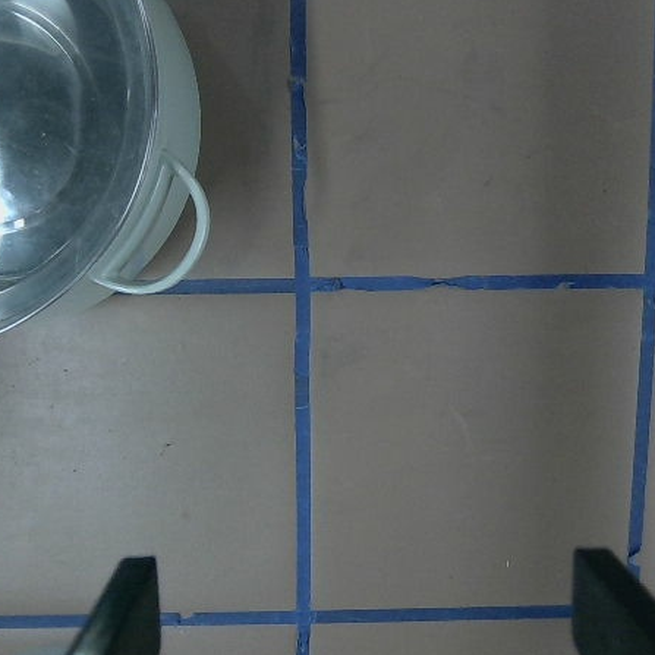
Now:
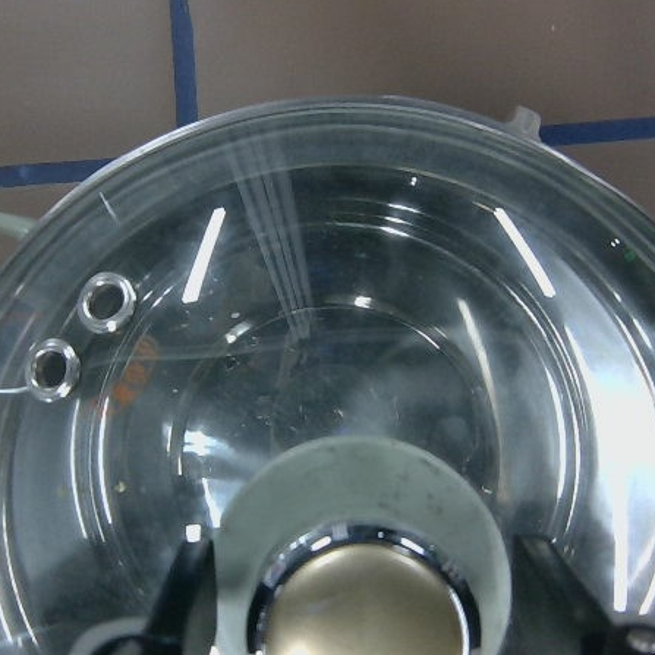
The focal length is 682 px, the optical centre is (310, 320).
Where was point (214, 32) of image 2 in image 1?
out of view
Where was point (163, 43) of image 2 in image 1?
out of view
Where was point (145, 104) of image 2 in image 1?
out of view
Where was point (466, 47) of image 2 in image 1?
out of view
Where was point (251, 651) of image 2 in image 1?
out of view
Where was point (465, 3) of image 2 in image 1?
out of view
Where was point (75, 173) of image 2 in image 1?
out of view
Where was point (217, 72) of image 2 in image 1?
out of view
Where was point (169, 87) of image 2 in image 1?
out of view
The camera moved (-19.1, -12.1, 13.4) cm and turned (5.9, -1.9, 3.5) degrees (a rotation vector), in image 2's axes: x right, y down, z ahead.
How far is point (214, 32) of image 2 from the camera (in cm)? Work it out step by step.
Match in image 1: out of view, so can't triangulate
Depth ~ 31.9 cm
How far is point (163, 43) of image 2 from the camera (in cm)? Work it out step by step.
Match in image 1: out of view, so can't triangulate
Depth ~ 32.0 cm
